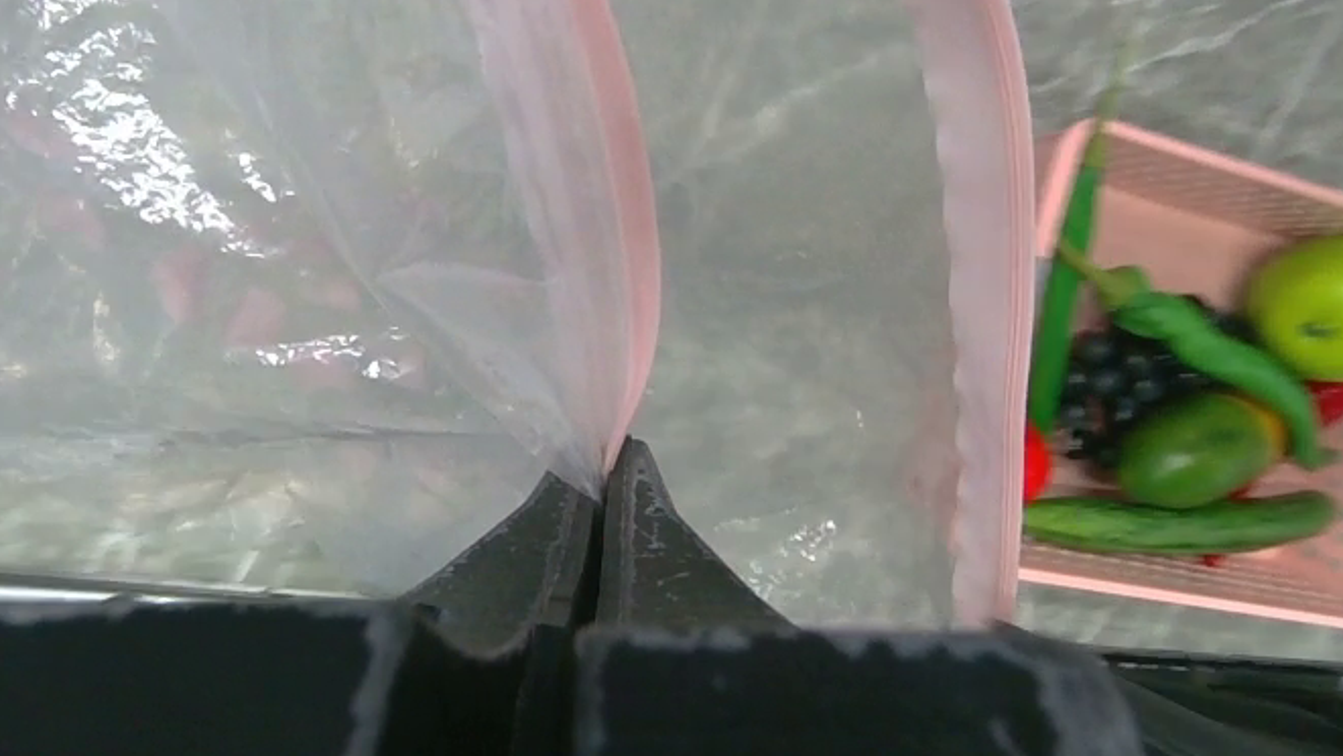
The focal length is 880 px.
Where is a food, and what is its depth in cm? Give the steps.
Position in the image: (1195, 437)
Opposite edges: (1174, 400), (1222, 497)
Size in the image = √((1222 - 1174)² + (497 - 400)²) = 108 px
True size ≈ 5.2 cm
Depth = focal length · true size / size in the image = 880 · 5.2 / 108 = 42.4 cm
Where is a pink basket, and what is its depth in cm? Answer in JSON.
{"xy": [1256, 590], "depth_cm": 46.1}
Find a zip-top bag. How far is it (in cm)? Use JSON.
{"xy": [200, 224], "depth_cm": 34.8}
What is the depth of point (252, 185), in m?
0.350
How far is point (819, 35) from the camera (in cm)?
43.0
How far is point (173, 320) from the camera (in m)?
0.349
